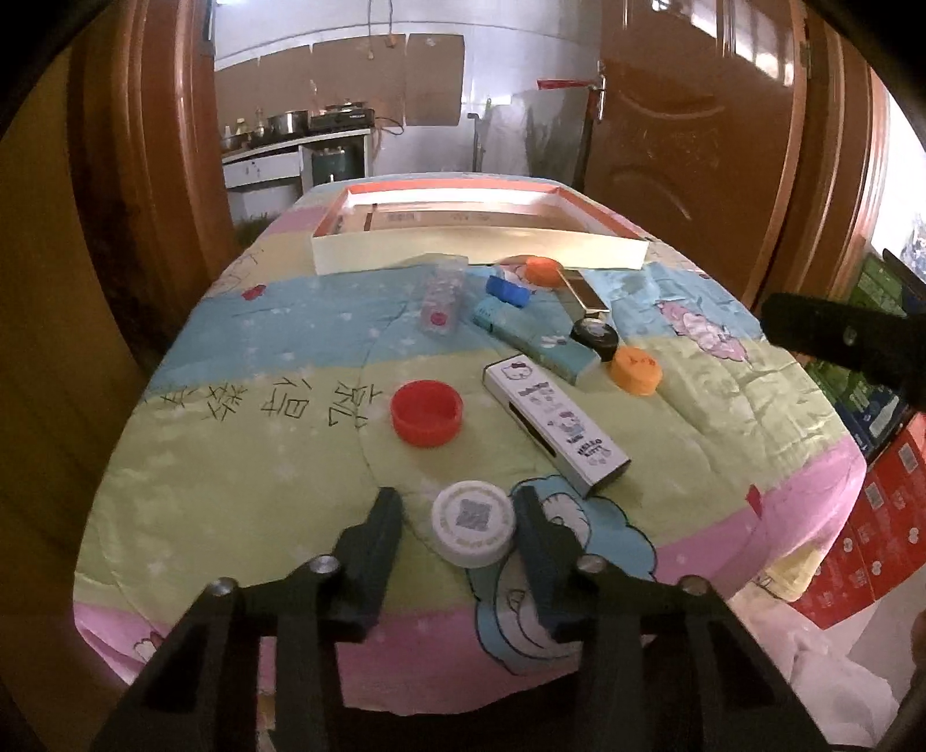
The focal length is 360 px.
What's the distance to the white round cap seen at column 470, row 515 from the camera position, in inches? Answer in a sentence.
In this image, the depth of the white round cap seen at column 470, row 515 is roughly 4.5 inches.
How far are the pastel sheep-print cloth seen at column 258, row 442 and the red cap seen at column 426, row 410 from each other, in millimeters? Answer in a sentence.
The distance separating the pastel sheep-print cloth seen at column 258, row 442 and the red cap seen at column 426, row 410 is roughly 78 millimeters.
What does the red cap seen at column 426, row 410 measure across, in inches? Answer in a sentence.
The red cap seen at column 426, row 410 is approximately 1.2 inches in width.
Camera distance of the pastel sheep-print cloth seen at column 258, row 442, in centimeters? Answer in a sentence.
From the viewpoint of this photo, the pastel sheep-print cloth seen at column 258, row 442 is 14.1 centimeters away.
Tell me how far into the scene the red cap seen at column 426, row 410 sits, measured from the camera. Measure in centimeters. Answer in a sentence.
The red cap seen at column 426, row 410 is at a depth of 15.2 centimeters.
